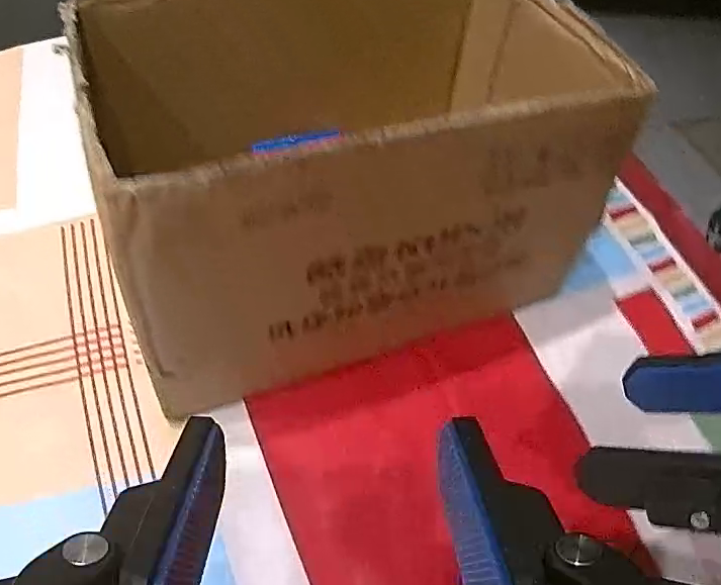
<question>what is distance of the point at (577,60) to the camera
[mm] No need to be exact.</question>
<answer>287</answer>
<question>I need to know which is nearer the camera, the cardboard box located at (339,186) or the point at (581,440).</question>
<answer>cardboard box located at (339,186)</answer>
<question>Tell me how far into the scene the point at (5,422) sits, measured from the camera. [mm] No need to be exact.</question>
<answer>276</answer>
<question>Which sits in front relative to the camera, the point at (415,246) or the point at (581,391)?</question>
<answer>point at (415,246)</answer>
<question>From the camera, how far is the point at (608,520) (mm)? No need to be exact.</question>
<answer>280</answer>
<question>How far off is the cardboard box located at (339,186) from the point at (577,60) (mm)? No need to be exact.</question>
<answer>165</answer>
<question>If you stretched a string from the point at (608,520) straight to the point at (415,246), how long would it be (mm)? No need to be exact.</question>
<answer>171</answer>
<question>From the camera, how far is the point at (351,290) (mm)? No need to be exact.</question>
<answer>260</answer>
